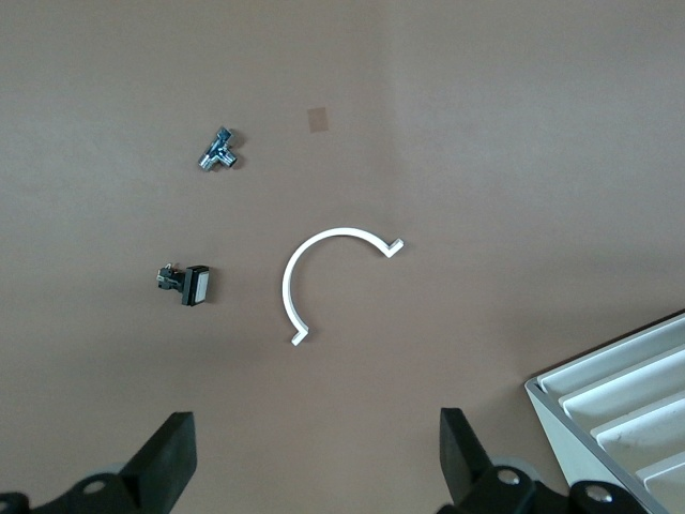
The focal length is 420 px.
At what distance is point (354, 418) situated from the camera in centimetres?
59.1

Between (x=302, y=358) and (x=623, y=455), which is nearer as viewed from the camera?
(x=623, y=455)

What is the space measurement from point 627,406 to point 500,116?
39.2 centimetres

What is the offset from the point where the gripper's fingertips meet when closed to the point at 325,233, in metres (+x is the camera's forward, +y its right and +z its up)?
(0.381, -0.016, 0.098)

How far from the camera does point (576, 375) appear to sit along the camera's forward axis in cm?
56.5

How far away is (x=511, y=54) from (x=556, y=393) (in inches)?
17.82

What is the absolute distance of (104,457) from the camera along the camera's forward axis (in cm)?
59.5

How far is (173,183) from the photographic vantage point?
54.4 cm

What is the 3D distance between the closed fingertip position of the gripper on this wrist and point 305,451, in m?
0.48

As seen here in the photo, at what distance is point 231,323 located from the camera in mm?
570

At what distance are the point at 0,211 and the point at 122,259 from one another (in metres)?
0.17

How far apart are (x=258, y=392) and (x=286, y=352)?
0.07 meters

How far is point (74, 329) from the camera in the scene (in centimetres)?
56.9

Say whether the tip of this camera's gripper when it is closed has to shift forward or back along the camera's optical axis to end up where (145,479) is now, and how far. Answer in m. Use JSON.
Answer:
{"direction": "back", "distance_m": 0.049}

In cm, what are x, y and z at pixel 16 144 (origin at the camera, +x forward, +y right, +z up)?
(53.5, -42.8, 15.3)

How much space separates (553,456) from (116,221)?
0.70 m

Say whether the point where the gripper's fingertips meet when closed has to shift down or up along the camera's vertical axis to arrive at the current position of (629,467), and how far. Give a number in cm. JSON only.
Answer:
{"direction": "down", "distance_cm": 14.6}

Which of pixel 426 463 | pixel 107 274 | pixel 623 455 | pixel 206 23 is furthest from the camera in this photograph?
pixel 426 463

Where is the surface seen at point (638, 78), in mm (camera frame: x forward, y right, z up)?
(532, 378, 237)

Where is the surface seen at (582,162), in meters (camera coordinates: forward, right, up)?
(0.545, 0.314, 0.132)

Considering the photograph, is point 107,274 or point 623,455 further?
point 107,274

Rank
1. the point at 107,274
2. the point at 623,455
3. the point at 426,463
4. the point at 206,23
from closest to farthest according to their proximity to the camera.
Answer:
the point at 623,455
the point at 206,23
the point at 107,274
the point at 426,463

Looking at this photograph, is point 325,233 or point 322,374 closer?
point 325,233

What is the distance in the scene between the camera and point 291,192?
0.55 meters

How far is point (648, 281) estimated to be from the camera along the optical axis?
1.863 feet

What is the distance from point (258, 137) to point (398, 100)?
0.19 m

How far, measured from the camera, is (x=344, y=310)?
569 mm
